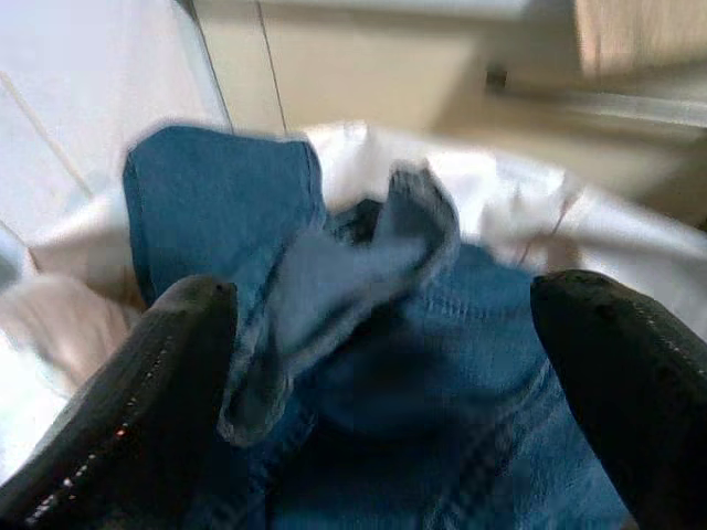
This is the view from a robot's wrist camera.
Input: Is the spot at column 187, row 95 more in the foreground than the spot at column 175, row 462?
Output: nope
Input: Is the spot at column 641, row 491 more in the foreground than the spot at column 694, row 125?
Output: yep
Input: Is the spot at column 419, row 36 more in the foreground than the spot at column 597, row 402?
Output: nope
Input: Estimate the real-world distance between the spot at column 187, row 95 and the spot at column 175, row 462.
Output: 415 mm
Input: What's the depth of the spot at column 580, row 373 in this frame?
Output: 85 mm
